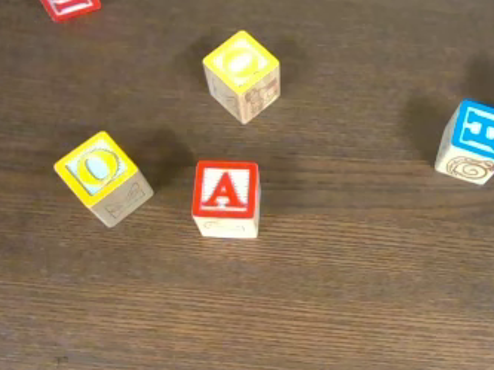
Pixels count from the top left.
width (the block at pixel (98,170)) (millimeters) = 41
